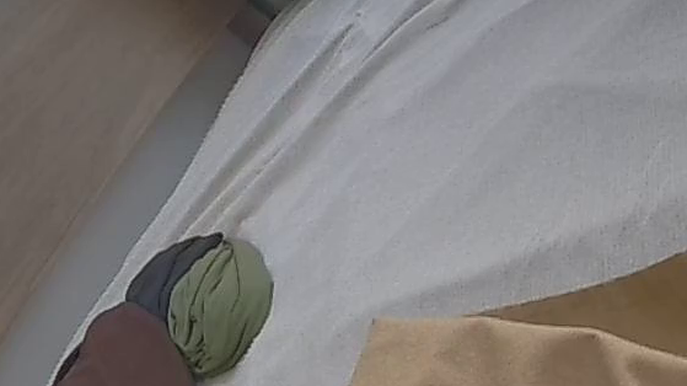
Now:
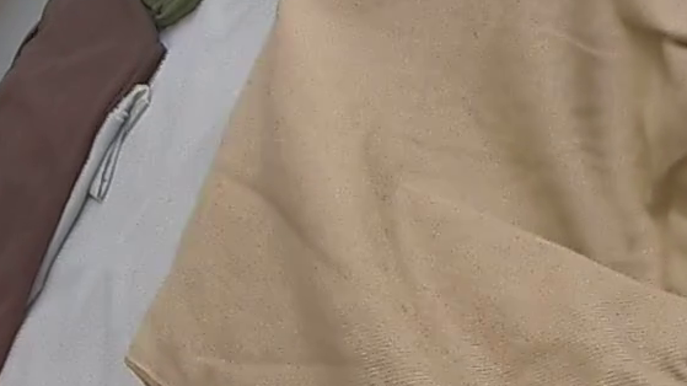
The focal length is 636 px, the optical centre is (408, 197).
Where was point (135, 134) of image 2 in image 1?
out of view
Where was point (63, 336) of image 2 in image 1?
out of view
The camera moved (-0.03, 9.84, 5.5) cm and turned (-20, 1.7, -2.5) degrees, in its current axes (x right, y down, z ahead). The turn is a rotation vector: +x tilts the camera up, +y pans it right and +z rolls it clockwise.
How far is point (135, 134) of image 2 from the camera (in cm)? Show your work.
Same point in image 1: out of view, so can't triangulate
Depth by eye ≈ 41.8 cm
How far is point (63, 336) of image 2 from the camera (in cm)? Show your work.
Same point in image 1: out of view, so can't triangulate
Depth by eye ≈ 35.1 cm
